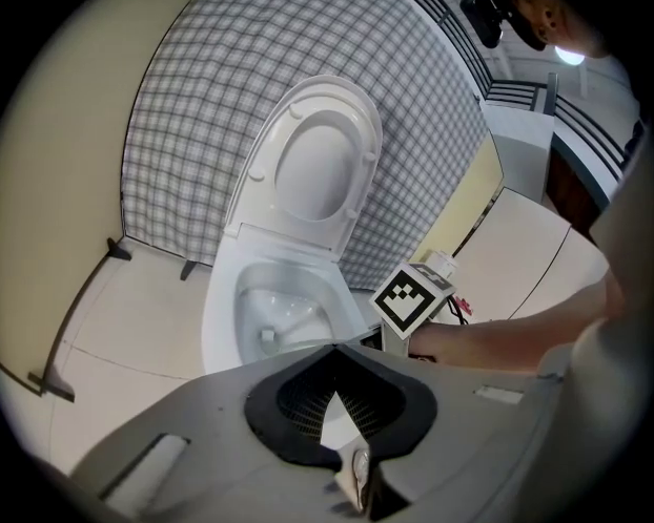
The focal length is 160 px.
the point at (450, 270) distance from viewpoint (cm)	112.3
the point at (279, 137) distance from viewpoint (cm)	32.1
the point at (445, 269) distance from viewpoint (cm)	109.5
